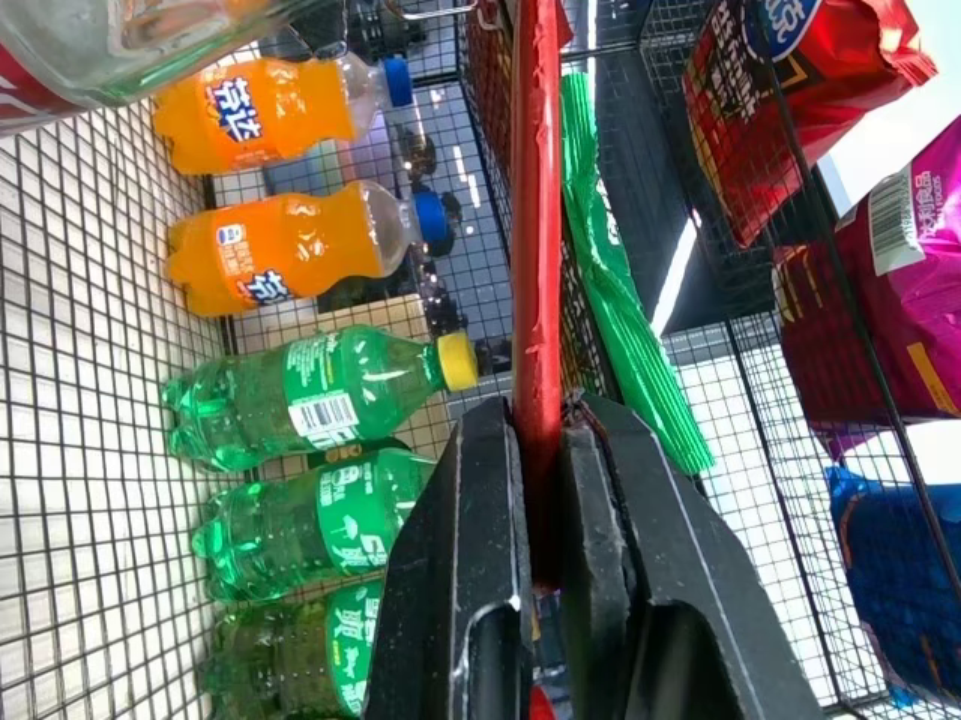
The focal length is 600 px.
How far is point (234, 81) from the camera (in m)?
0.350
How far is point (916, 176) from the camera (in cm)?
23.7
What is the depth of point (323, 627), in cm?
27.7
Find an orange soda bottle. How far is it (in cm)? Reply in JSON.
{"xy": [251, 113], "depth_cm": 35.3}
